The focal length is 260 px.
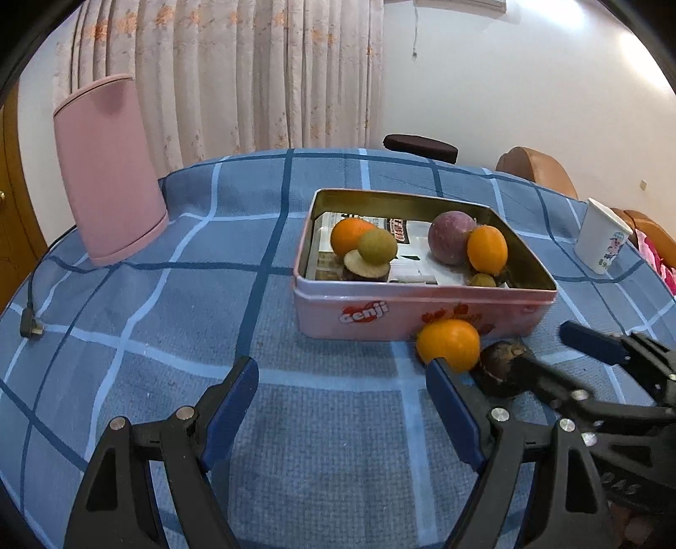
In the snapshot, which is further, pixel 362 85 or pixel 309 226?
pixel 362 85

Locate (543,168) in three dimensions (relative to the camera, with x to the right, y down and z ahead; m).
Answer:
(1.067, -0.644, 0.939)

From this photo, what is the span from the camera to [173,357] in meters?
0.148

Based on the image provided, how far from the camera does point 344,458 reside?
11.4 centimetres

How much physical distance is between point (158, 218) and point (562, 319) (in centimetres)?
48.2

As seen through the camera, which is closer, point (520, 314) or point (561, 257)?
point (520, 314)

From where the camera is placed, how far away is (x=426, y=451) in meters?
0.115

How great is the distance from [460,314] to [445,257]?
85mm

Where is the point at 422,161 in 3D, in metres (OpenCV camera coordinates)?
(0.120, -0.191, 0.335)

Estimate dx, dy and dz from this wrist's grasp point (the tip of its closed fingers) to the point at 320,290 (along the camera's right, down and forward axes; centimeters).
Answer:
(-1.1, -3.5, 1.5)

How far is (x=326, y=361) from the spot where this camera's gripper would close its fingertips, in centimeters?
3.0

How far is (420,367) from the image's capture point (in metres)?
0.155

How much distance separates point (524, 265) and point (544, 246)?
167 millimetres

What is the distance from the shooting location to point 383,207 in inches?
10.50

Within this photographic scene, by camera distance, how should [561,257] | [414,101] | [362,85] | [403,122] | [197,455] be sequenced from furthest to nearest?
[403,122], [414,101], [362,85], [561,257], [197,455]

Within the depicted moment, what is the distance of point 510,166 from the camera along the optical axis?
1310 millimetres

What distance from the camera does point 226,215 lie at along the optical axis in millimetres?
307

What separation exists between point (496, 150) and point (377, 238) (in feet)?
8.278

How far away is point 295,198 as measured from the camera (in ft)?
1.005

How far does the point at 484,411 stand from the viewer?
7.2cm

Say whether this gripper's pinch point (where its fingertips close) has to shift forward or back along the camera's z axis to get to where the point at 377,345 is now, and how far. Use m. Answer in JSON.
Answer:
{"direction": "forward", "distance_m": 0.038}

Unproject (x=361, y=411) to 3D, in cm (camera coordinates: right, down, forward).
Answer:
(1.2, 6.7, 13.4)

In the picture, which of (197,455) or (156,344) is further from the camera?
(156,344)

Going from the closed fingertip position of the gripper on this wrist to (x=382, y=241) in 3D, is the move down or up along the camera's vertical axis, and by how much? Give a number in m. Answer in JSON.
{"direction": "up", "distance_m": 0.068}

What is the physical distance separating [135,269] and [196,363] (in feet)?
0.533

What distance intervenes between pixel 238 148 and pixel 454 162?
5.281 feet

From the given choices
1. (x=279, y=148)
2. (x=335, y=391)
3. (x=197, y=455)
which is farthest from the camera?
(x=279, y=148)
